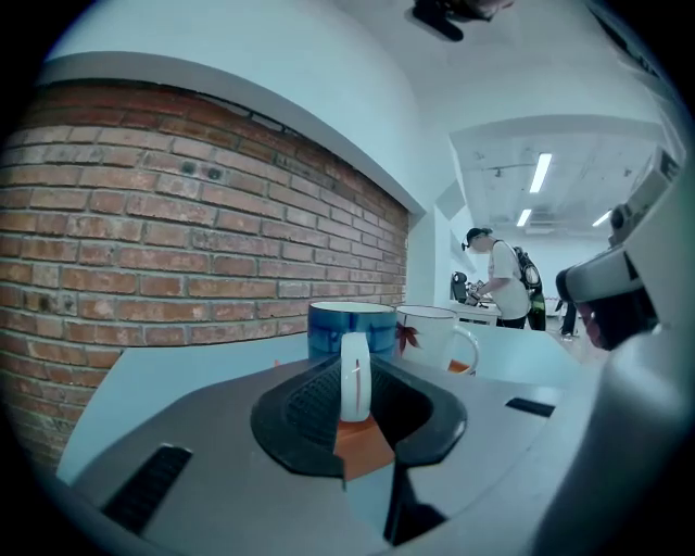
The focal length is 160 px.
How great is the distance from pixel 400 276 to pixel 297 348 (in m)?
0.768

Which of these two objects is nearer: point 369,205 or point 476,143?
point 369,205

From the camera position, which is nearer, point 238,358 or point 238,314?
point 238,358

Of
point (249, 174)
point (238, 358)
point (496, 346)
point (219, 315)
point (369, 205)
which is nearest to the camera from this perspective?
point (238, 358)

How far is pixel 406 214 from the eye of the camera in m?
1.056

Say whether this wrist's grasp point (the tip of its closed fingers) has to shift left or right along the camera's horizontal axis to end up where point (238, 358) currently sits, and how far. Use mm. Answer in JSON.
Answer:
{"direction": "left", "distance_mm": 258}

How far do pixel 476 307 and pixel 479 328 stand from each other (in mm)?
850

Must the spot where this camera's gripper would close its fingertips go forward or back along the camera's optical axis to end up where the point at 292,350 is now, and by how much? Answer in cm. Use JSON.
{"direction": "forward", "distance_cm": 28.2}

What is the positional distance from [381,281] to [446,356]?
69.8cm

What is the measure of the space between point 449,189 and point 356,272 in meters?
0.841

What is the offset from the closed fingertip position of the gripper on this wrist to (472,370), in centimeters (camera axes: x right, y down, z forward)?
(12.2, 4.7, 2.7)

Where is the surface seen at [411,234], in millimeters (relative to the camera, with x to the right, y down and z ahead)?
(408, -290, 1058)

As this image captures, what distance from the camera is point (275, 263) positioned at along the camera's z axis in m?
0.454

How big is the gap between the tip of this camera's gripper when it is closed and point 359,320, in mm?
23

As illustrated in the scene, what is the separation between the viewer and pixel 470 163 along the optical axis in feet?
7.021

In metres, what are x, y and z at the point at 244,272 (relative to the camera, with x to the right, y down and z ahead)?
(-0.282, -0.012, 0.392)

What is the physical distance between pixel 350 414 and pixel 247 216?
48.3 centimetres

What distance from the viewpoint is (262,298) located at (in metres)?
0.428

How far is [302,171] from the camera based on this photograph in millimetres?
495

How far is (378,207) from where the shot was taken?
815mm

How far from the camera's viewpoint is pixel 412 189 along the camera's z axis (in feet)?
2.646

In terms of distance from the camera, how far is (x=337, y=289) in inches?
24.81

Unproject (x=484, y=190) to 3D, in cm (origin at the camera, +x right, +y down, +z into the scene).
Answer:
(294.4, -189.8, 276.5)

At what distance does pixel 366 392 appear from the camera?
0.296 feet

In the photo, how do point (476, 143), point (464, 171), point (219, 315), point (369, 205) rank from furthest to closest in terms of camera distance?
1. point (464, 171)
2. point (476, 143)
3. point (369, 205)
4. point (219, 315)

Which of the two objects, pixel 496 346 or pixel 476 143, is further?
pixel 476 143

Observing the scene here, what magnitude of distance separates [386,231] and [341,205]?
332 millimetres
